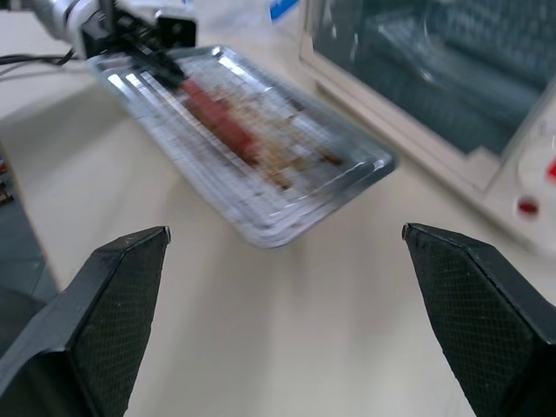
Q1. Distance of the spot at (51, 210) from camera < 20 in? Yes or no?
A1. yes

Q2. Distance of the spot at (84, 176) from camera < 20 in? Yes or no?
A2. yes

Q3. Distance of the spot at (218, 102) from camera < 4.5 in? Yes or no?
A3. no

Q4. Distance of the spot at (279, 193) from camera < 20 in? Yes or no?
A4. yes

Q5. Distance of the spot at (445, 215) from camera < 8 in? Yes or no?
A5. no

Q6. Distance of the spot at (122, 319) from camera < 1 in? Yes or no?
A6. no

